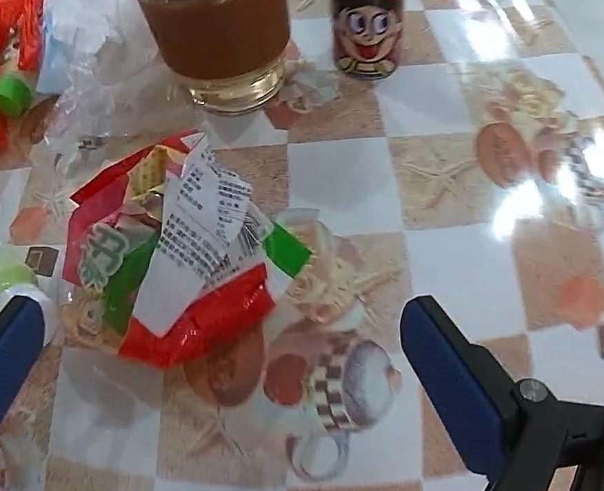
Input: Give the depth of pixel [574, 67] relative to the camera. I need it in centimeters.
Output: 26.7 cm
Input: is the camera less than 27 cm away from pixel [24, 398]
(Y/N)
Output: Y
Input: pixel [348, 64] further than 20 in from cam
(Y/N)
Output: N
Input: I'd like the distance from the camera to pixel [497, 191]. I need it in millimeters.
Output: 236 mm
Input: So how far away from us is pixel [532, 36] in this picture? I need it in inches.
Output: 11.3 in
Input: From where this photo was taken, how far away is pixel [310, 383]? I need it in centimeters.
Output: 20.0 cm
